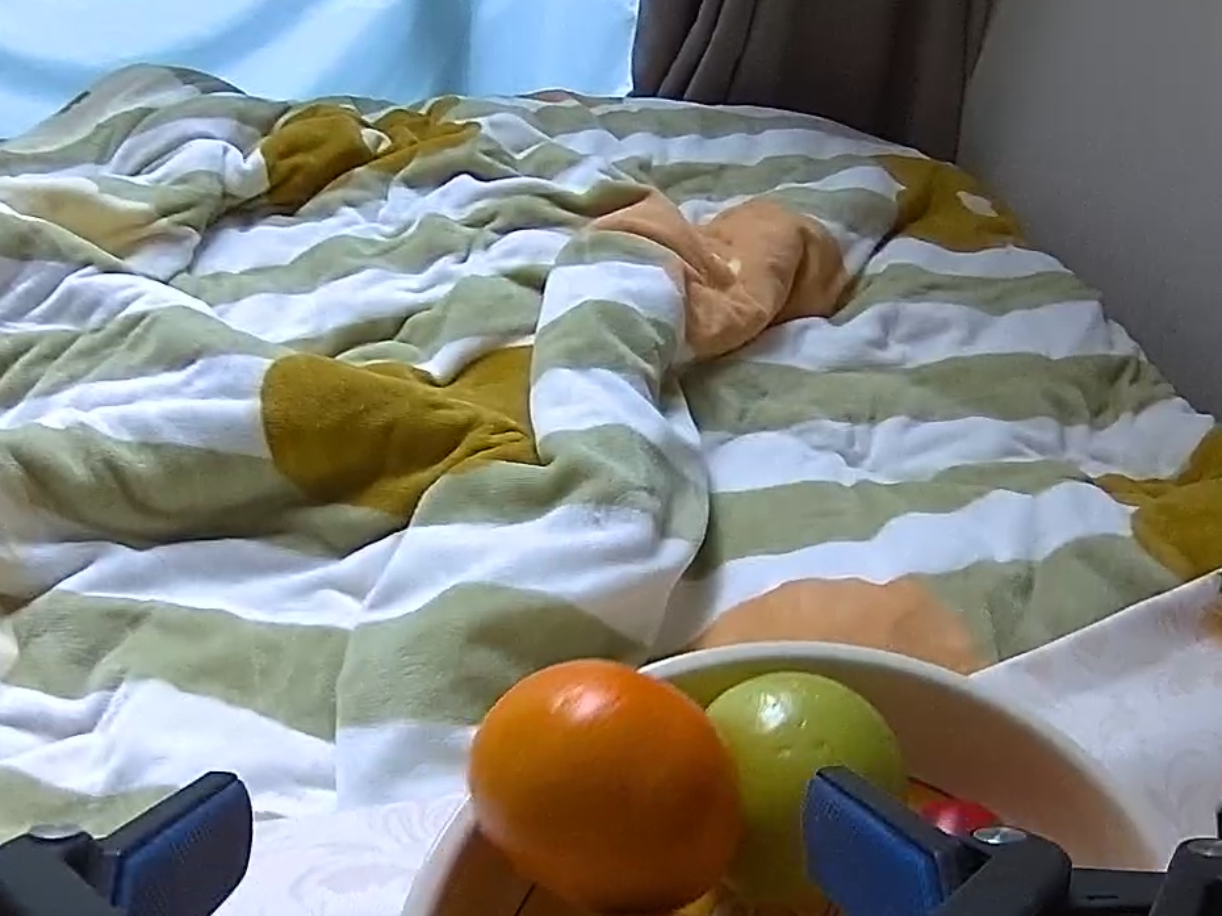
Input: Planning a pinch grasp on the large orange at pixel (603,785): how wide is it?
Output: ~5.4 centimeters.
Input: Where along the depth axis is the large orange at pixel (603,785), counting from the camera?
Output: ~17.1 centimeters.
